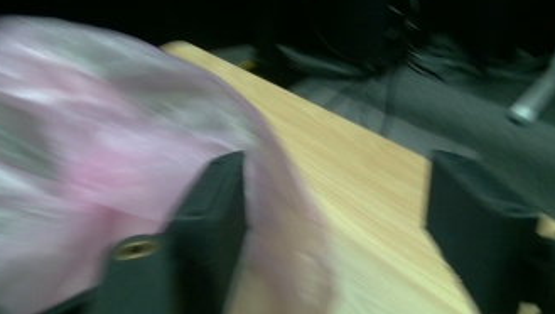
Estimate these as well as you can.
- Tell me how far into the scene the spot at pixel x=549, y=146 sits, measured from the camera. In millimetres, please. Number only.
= 1288
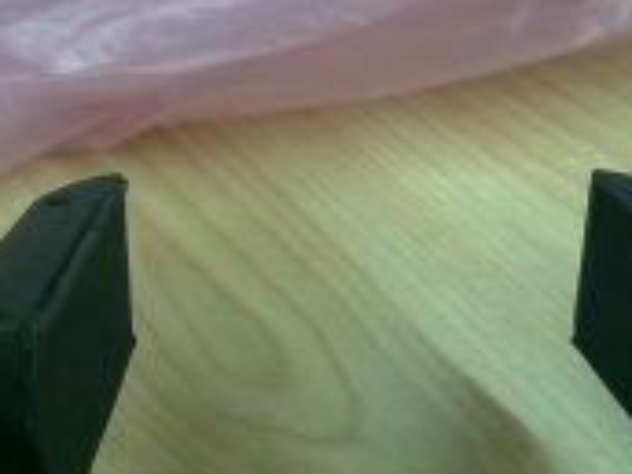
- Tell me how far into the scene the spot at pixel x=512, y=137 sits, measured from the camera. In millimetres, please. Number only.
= 144
